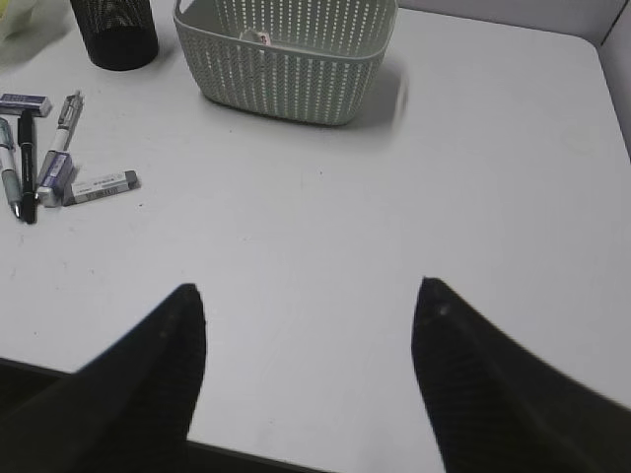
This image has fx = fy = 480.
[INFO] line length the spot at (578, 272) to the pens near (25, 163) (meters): 0.495
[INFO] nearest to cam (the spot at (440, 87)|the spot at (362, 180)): spot at (362, 180)
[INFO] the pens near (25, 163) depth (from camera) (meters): 0.440
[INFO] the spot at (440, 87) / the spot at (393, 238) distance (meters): 0.229
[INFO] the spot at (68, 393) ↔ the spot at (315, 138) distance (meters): 0.438
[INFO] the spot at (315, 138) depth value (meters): 0.496
